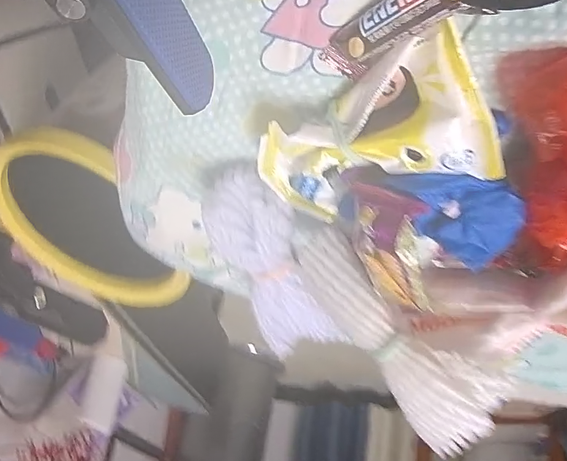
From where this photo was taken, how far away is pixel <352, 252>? Around 22.6cm.
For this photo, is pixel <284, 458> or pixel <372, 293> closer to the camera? Pixel <372, 293>.
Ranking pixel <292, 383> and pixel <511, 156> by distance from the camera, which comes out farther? Pixel <292, 383>.
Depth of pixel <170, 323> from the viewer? Around 112.0cm.
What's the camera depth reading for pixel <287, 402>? Around 221.7cm.
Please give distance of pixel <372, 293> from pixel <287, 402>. Around 217.4cm.
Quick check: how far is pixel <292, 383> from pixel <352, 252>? Around 215.3cm.
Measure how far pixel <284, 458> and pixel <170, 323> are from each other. Around 130.2cm.
